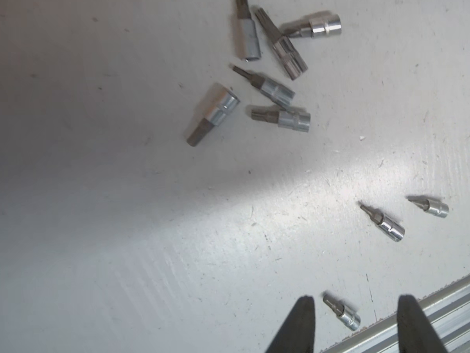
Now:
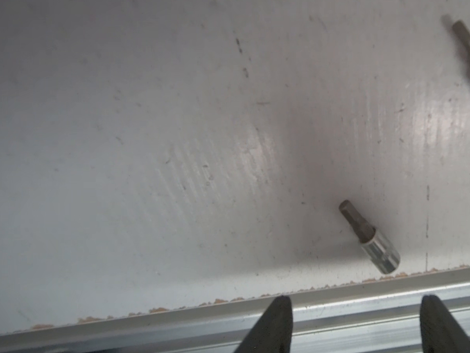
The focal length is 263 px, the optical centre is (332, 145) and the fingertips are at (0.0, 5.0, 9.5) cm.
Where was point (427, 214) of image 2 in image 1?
[369, 289]
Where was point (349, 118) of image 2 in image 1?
[321, 252]
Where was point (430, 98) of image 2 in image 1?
[357, 234]
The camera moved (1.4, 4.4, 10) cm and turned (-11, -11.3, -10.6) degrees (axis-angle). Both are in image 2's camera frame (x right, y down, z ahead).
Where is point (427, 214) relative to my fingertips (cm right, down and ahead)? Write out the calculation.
Match in image 1: (369, 289)
Lens distortion: small, but non-square pixels can throw off triangulation
Depth ≈ 10.7 cm
Right of the camera ≈ 3.8 cm
Down from the camera ≈ 2.6 cm
From the fingertips = (right, down, depth) - fingertips = (3.8, 2.6, 10.7) - (0.0, 5.0, 9.5) = (3.8, -2.4, 1.2) cm
Between the fingers? no
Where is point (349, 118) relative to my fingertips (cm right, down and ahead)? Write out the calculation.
Match in image 1: (321, 252)
Lens distortion: small, but non-square pixels can throw off triangulation
Depth ≈ 9.0 cm
Right of the camera = (x - centre x) · depth / focal length = (349 - 332) · 9.0 / 263 = 0.6 cm
Down from the camera = (y - centre y) · depth / focal length = (118 - 145) · 9.0 / 263 = -0.9 cm
From the fingertips = (right, down, depth) - fingertips = (0.6, -0.9, 9.0) - (0.0, 5.0, 9.5) = (0.6, -5.9, -0.5) cm
Between the fingers? no
